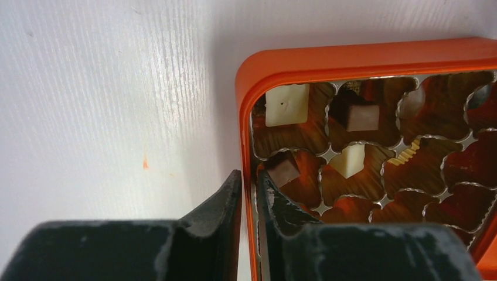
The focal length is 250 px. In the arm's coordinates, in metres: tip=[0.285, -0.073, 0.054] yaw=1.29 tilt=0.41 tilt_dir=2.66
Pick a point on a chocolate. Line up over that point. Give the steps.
Chocolate: at (354, 111)
Where the gripper would land: (244, 139)
Error right in the picture: about 0.062 m
Error up in the picture: about 0.033 m
Picture right, in the arm's axes = (cos(yaw), sin(yaw)) = (cos(1.29), sin(1.29)) = (0.277, 0.961)
Picture up, in the arm's axes = (-sin(yaw), cos(yaw)) = (-0.961, 0.277)
Move = error right * picture right + error up * picture up = 0.062 * (0.277, 0.961) + 0.033 * (-0.961, 0.277) = (-0.015, 0.069) m
Goal = tip + move = (0.285, -0.073) + (-0.015, 0.069) = (0.270, -0.004) m
Distance to move = sqrt((-0.015)^2 + 0.069^2) = 0.071 m
Lined up before moving (within 0.02 m)? 0.071 >= 0.02, so no
